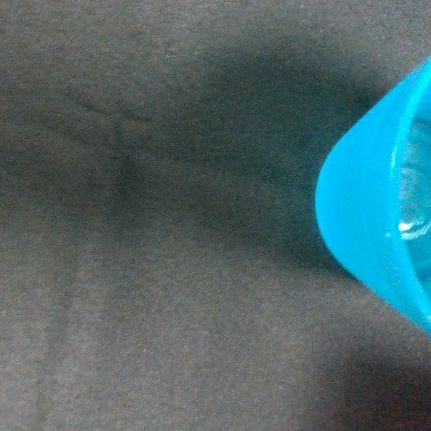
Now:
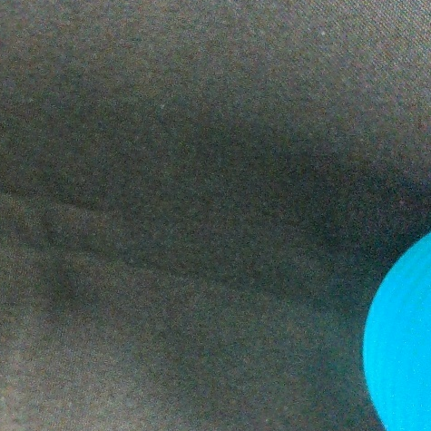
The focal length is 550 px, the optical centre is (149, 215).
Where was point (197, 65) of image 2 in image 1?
[217, 26]
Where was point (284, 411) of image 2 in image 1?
[273, 253]
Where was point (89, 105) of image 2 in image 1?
[145, 53]
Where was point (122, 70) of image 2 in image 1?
[168, 29]
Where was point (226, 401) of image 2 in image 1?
[235, 247]
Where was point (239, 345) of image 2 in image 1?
[244, 211]
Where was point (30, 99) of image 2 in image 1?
[106, 49]
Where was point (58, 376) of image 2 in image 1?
[125, 231]
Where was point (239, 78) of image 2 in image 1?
[246, 34]
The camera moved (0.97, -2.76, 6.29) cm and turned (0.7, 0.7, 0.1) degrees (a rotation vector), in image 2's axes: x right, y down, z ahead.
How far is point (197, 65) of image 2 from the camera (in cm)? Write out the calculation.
Match in image 1: (217, 26)
Lens distortion: small
With the camera's turn undone = (217, 26) rotated by (-0.7, -0.7, -0.1) degrees = (210, 34)
Shift in y = 34 - 65 = -31 px
Pixels from centre = 34 - 215 = -181 px
Depth = (focal length · move down - pixels from centre · move ahead) / shift = (550 · (-2.76) - (-181) · 6.29) / (-31) = (-1518 - (-1138.49)) / (-31) = -379.51 / (-31) = 12.2 cm
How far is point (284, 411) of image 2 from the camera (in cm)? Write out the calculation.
Match in image 1: (273, 253)
Lens distortion: small
With the camera's turn undone = (273, 253) rotated by (-0.7, -0.7, -0.1) degrees = (266, 259)
Shift in y = 259 - 411 = -152 px
Pixels from centre = 259 - 215 = 44 px
Depth = (focal length · move down - pixels from centre · move ahead) / shift = (550 · (-2.76) - 44 · 6.29) / (-152) = (-1518 - 276.76) / (-152) = -1794.76 / (-152) = 11.8 cm
